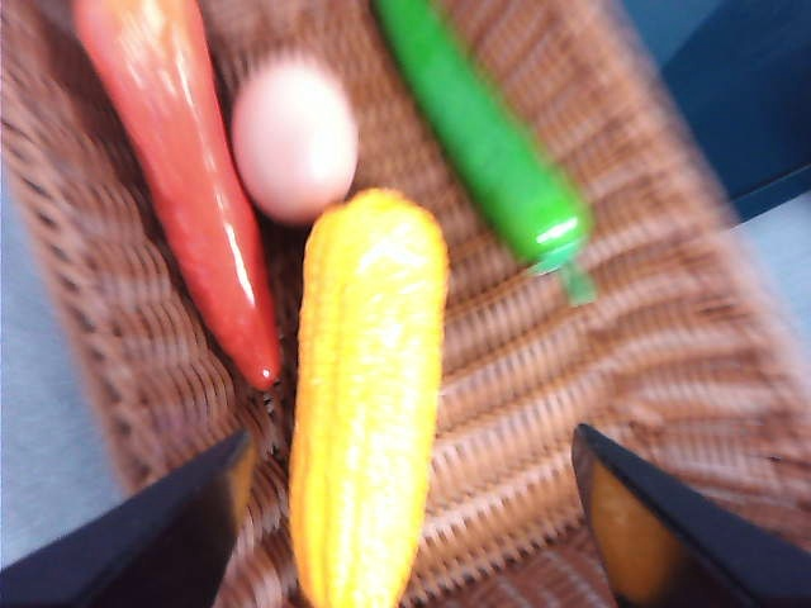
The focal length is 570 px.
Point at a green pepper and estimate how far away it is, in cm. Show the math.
Position in the image: (522, 193)
Edge pixels: (456, 169), (518, 120)
Apparent size = √((518 - 456)² + (169 - 120)²) = 79 px
Real size ≈ 2.9 cm
Depth = focal length · real size / apparent size = 570 · 2.9 / 79 = 20.9 cm
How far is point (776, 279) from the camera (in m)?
0.249
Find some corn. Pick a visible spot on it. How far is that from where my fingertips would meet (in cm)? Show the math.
Where the fingertips would meet: at (419, 442), depth ≈ 12.3 cm
Corn: at (375, 259), depth ≈ 17.4 cm
Forward = object depth - fingertip depth = 17.4 - 12.3 = 5.1 cm
Right of the fingertips ≈ -1.3 cm
Down from the fingertips ≈ -4.3 cm
Straight-line distance = √(forward² + right² + down²) = √(5.1² + (-1.3)² + (-4.3)²) = 6.8 cm
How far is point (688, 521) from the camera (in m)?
0.082
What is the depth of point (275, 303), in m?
0.210
